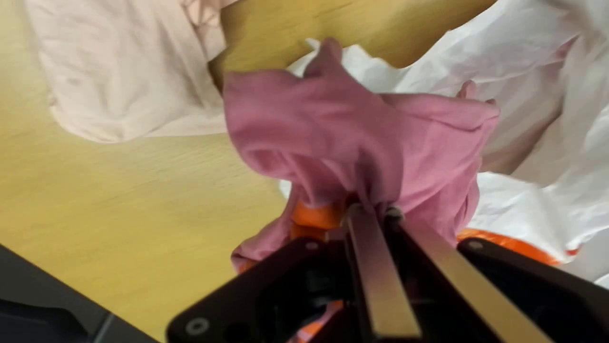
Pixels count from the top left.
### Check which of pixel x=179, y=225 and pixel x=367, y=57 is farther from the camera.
pixel x=179, y=225

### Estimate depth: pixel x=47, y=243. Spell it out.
five hundred one millimetres

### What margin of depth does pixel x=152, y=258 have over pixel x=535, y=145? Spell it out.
one hundred fourteen millimetres

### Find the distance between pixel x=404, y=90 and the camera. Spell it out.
three hundred seventy-one millimetres

